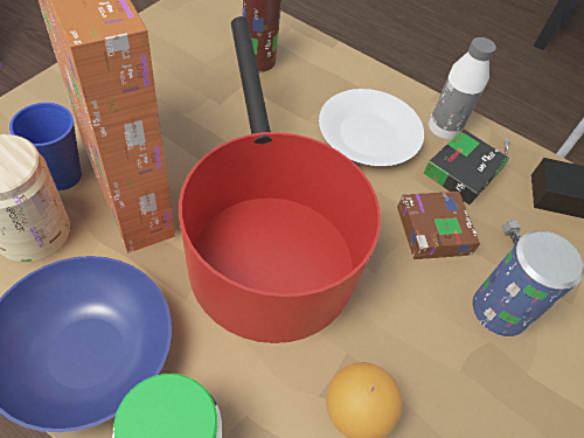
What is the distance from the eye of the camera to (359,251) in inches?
23.76

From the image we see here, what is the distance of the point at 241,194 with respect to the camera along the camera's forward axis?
2.146 feet

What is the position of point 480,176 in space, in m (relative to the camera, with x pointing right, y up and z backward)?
(0.246, 0.054, -0.704)

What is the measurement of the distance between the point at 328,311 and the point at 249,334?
0.287 feet

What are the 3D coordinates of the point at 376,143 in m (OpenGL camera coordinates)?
(0.118, 0.105, -0.750)

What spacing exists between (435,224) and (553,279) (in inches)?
6.58

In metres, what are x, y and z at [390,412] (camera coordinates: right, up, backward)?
(0.089, -0.174, -0.481)

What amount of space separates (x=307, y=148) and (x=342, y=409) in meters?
0.277

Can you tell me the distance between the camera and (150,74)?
1.425 feet

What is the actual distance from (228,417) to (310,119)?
0.426 metres

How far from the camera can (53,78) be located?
2.500 feet

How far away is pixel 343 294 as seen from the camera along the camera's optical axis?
0.529 metres

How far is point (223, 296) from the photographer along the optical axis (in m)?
0.506

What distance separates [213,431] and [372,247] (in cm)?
21.9

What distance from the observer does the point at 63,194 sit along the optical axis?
650 mm

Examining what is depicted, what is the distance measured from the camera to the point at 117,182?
1.686 ft

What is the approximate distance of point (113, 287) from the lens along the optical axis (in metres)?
0.564
